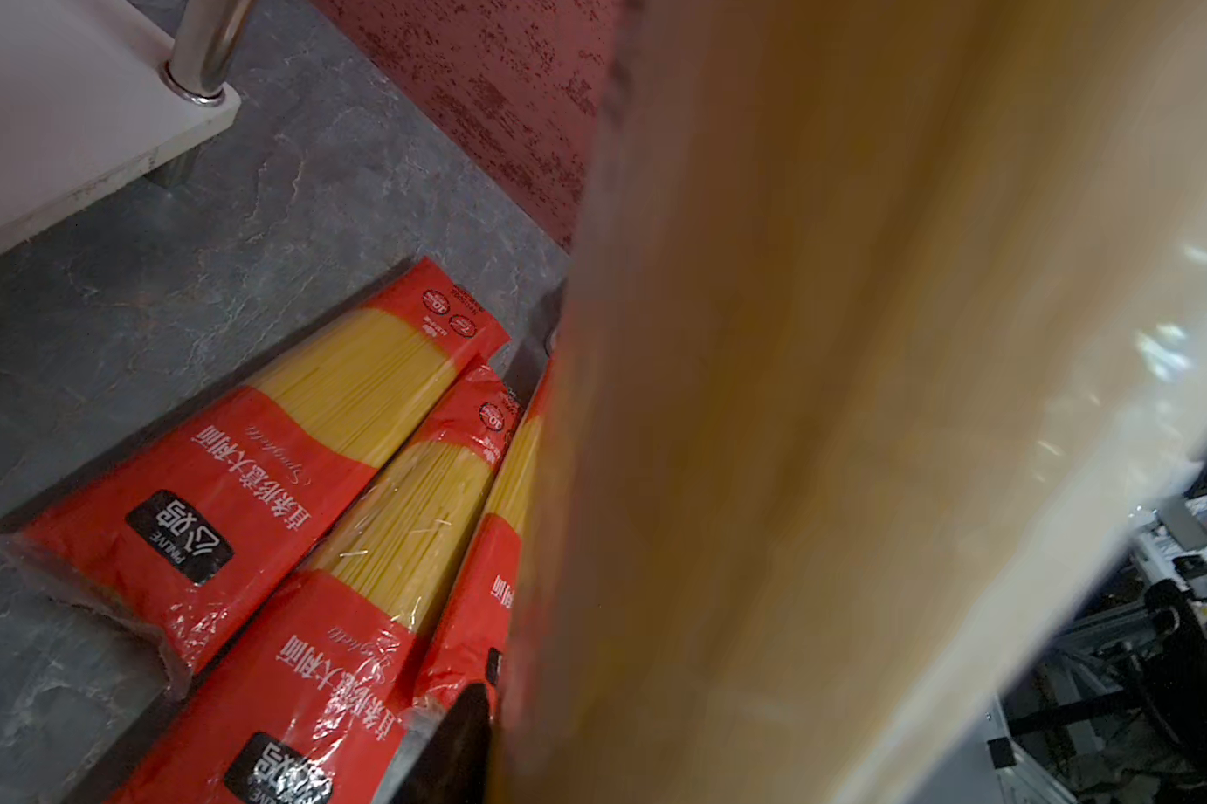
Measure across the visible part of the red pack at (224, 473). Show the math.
Actual span: about 27.4 cm
Opposite edges: (99, 609), (422, 260)
Apparent span = sqrt((422 - 99)^2 + (609 - 260)^2) = 476 px
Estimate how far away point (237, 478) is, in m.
0.28
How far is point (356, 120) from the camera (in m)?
0.52
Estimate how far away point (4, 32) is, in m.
0.27
